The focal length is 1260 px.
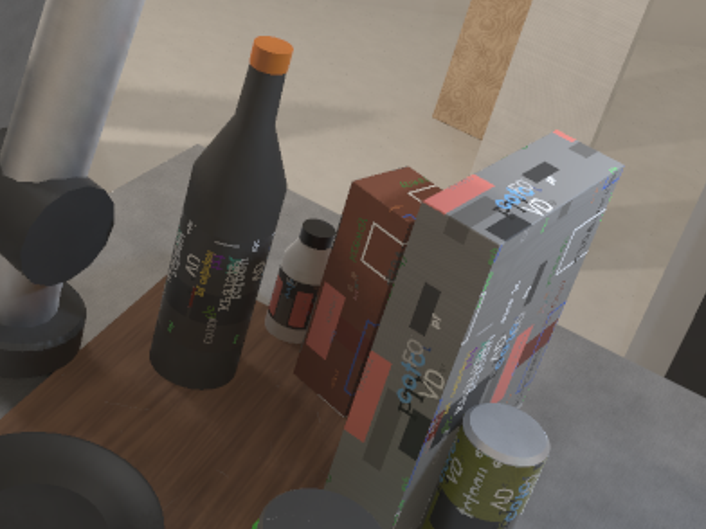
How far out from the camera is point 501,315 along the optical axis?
877 millimetres

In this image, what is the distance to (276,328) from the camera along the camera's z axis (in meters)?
1.136

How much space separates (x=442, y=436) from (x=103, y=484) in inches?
9.74

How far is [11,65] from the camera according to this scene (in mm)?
1423

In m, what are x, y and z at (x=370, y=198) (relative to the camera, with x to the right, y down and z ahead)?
(0.013, -0.052, 0.990)

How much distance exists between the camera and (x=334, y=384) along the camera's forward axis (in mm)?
1069

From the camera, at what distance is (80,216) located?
0.951 metres

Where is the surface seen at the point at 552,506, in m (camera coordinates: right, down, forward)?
(0.164, 0.199, 1.053)

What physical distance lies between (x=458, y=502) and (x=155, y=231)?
46.2 cm

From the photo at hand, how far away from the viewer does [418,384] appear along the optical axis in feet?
2.835

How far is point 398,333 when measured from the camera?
0.860 m

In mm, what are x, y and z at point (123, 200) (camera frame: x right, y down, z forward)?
(-232, -64, 1267)

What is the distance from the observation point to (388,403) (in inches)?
34.86

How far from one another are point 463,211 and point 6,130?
383 millimetres

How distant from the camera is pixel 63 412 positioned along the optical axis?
3.228 ft
